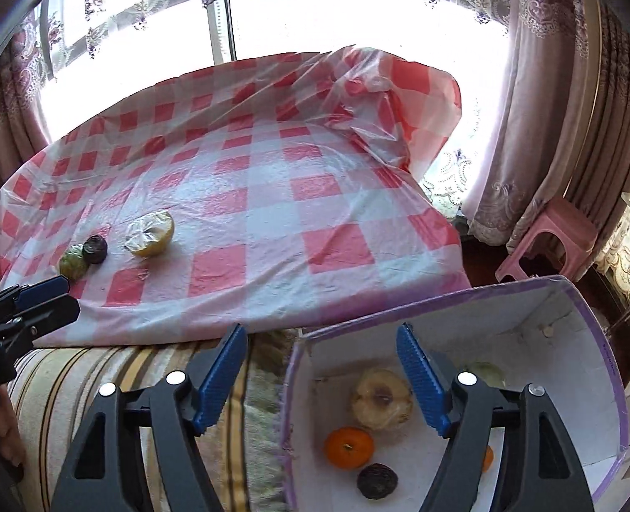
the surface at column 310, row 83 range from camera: 471 millimetres
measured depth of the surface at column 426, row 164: 364 millimetres
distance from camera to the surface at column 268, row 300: 201 millimetres
